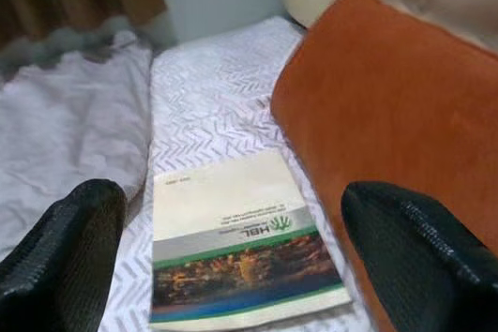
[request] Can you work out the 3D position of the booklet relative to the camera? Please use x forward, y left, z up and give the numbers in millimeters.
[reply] (458, -25, -95)
